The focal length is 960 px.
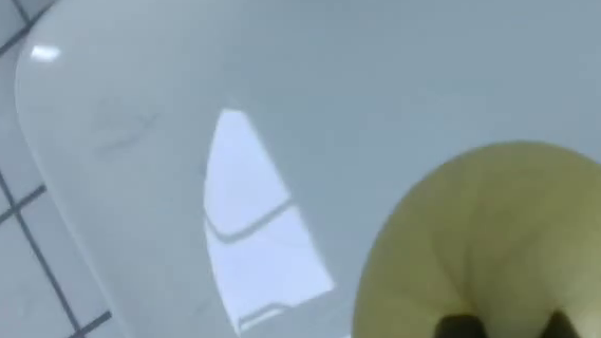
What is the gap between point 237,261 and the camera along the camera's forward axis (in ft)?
0.994

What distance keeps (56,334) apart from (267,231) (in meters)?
0.097

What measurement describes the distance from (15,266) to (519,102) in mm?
195

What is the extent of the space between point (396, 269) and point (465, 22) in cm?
14.4

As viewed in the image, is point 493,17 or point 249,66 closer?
point 493,17

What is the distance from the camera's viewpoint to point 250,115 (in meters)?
0.299

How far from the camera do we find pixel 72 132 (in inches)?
12.52

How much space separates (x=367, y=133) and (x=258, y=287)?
0.196 ft

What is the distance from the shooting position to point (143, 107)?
0.314m

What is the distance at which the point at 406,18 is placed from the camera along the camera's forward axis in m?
0.272

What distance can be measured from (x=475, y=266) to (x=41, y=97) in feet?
0.723

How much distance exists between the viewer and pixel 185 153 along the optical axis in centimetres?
31.0

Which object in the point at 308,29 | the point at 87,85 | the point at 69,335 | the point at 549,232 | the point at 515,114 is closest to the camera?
the point at 549,232

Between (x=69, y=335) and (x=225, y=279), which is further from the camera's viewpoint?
(x=69, y=335)

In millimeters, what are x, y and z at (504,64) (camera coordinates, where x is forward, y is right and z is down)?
(257, 55, -29)

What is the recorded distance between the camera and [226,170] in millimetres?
304

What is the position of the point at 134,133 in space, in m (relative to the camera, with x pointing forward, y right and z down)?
(0.315, -0.051, -0.011)

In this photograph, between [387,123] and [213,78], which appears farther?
[213,78]

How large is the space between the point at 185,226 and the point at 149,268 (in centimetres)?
1.7

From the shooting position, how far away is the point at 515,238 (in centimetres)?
12.4

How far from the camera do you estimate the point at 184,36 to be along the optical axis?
0.306 meters

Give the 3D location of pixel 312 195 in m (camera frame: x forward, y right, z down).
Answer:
(0.289, 0.003, 0.008)

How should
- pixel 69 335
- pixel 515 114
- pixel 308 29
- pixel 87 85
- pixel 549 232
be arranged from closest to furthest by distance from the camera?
pixel 549 232
pixel 515 114
pixel 308 29
pixel 87 85
pixel 69 335
